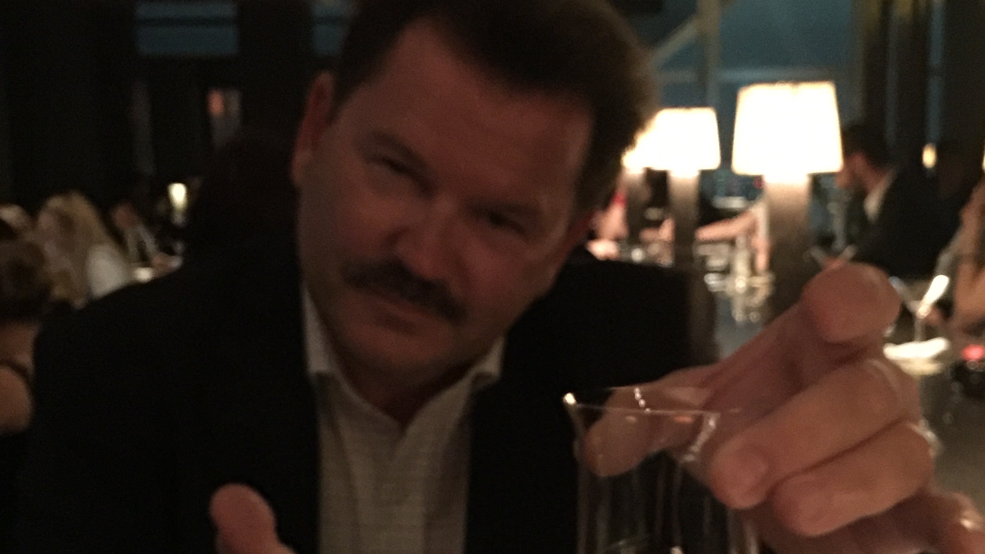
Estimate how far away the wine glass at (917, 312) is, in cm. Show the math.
Endpoints: (947, 275), (916, 341)
Actual size: about 14.9 cm
Size in the image = sqrt((947 - 916)^2 + (341 - 275)^2) = 73 px
Focal length: about 1250 px
Depth = focal length * actual size / size in the image = 1250 * 14.9 / 73 = 255.1 cm
